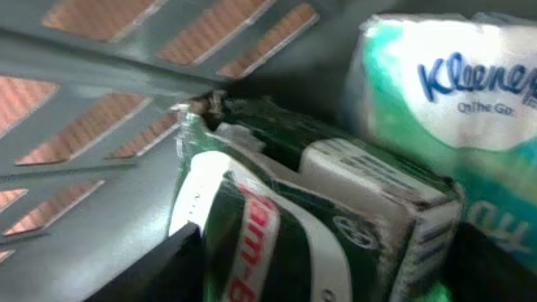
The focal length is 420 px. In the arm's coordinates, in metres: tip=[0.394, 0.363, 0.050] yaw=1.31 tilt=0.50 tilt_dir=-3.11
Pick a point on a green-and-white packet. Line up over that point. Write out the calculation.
Green-and-white packet: at (295, 241)
Going straight down, the gripper lands at: (318, 247)
Offset right in the image: about 0.001 m
Offset up in the image: about 0.009 m
Image right, in the arm's axes = (cos(yaw), sin(yaw)) = (cos(1.31), sin(1.31)) = (0.258, 0.966)
Image up, in the arm's axes = (-sin(yaw), cos(yaw)) = (-0.966, 0.258)
Move = offset right * image right + offset up * image up = 0.001 * (0.258, 0.966) + 0.009 * (-0.966, 0.258) = (-0.008, 0.003) m
New position = tip + move = (0.394, 0.363) + (-0.008, 0.003) = (0.386, 0.366) m
Distance to move = sqrt((-0.008)^2 + 0.003^2) = 0.009 m
Lined up already (within 0.02 m)? 0.009 < 0.02, so yes
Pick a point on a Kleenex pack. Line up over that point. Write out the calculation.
Kleenex pack: at (489, 124)
Going straight down, the gripper lands at: (318, 247)
Offset right in the image: about 0.036 m
Offset up in the image: about 0.029 m
Image right, in the arm's axes = (cos(yaw), sin(yaw)) = (cos(1.31), sin(1.31)) = (0.258, 0.966)
Image up, in the arm's axes = (-sin(yaw), cos(yaw)) = (-0.966, 0.258)
Move = offset right * image right + offset up * image up = 0.036 * (0.258, 0.966) + 0.029 * (-0.966, 0.258) = (-0.019, 0.042) m
New position = tip + move = (0.394, 0.363) + (-0.019, 0.042) = (0.375, 0.405) m
Distance to move = sqrt((-0.019)^2 + 0.042^2) = 0.046 m
Lined up already (within 0.02 m)? 0.046 >= 0.02, so no
